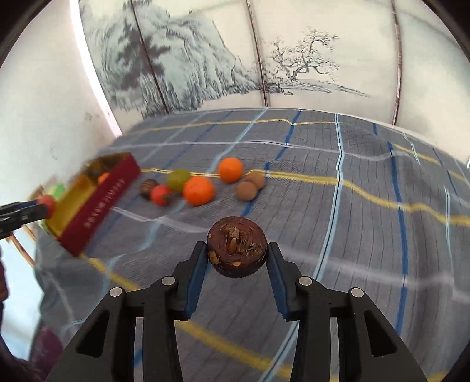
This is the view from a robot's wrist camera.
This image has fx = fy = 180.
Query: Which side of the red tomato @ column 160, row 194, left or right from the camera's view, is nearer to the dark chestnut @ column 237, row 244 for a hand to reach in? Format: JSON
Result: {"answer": "right"}
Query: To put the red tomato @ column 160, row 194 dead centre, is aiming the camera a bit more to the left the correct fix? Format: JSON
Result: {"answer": "yes"}
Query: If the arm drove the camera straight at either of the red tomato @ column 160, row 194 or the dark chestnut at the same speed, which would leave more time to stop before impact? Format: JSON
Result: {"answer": "the red tomato"}
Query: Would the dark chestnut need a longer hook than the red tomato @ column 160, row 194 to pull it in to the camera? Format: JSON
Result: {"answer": "no"}
